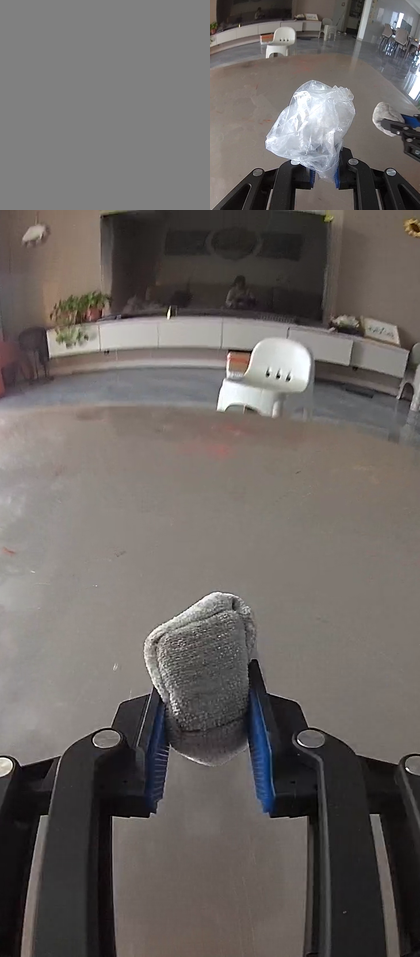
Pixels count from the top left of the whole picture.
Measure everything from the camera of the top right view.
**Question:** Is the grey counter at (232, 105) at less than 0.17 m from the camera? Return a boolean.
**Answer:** false

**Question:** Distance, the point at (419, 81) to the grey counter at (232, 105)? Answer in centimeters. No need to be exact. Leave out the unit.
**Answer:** 279

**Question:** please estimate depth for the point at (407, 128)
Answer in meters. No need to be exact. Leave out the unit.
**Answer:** 0.13

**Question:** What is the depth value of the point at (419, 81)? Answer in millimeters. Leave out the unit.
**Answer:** 1775

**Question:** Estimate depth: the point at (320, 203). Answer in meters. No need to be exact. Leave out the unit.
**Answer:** 0.14

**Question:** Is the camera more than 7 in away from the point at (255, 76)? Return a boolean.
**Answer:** true

